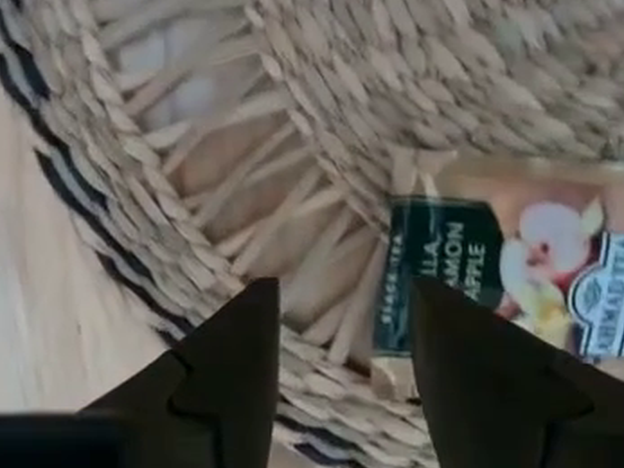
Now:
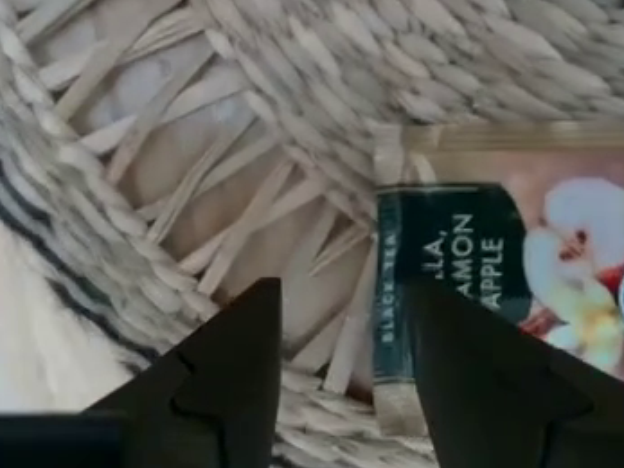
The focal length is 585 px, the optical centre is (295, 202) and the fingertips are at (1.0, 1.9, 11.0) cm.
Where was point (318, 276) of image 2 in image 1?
[334, 264]
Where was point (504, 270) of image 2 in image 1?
[484, 270]
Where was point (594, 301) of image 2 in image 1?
[549, 298]
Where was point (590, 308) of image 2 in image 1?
[546, 304]
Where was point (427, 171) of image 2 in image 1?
[431, 188]
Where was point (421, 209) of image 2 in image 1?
[424, 217]
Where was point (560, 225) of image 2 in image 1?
[529, 238]
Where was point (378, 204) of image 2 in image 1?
[391, 210]
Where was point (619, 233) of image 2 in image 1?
[572, 247]
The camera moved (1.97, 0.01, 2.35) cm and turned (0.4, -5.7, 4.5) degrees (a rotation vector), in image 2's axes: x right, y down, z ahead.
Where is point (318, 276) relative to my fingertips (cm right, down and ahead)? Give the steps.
Match in image 1: (334, 264)
Lens distortion: small
Corrected for the turn = (334, 264) rotated by (-0.4, 5.7, -4.5) degrees = (398, 263)
Parallax in x = 398 − 318 = 80 px
Pixels from centre = 398 − 295 = 103 px
Depth = (focal length × move right − pixels from centre × move ahead) ÷ parallax = (585 × 1.97 − 103 × 2.35) ÷ 80 = (1152.45 − 242.05) ÷ 80 = 910.4 ÷ 80 = 11.4 cm
Right of the camera = (x − centre x) × depth ÷ focal length = (318 − 295) × 11.4 ÷ 585 = 0.4 cm
Down from the camera = (y − centre y) × depth ÷ focal length = (276 − 202) × 11.4 ÷ 585 = 1.4 cm
From the fingertips = (right, down, depth) − fingertips = (0.4, 1.4, 11.4) − (1.0, 1.9, 11.0) = (-0.6, -0.5, 0.4) cm
If I closed now, would that point be between the fingertips? yes
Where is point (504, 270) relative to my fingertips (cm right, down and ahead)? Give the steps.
Match in image 1: (484, 270)
Lens distortion: small
Corrected for the turn = (484, 270) rotated by (-0.4, 5.7, -4.5) degrees = (556, 259)
Parallax in x = 556 − 504 = 52 px
Pixels from centre = 556 − 295 = 261 px
Depth = (focal length × move right − pixels from centre × move ahead) ÷ parallax = (585 × 1.97 − 261 × 2.35) ÷ 52 = (1152.45 − 613.35) ÷ 52 = 539.1 ÷ 52 = 10.4 cm
Right of the camera = (x − centre x) × depth ÷ focal length = (504 − 295) × 10.4 ÷ 585 = 3.7 cm
Down from the camera = (y − centre y) × depth ÷ focal length = (270 − 202) × 10.4 ÷ 585 = 1.2 cm
From the fingertips = (right, down, depth) − fingertips = (3.7, 1.2, 10.4) − (1.0, 1.9, 11.0) = (2.7, -0.7, -0.6) cm
If I closed now, would that point be between the fingertips? maybe
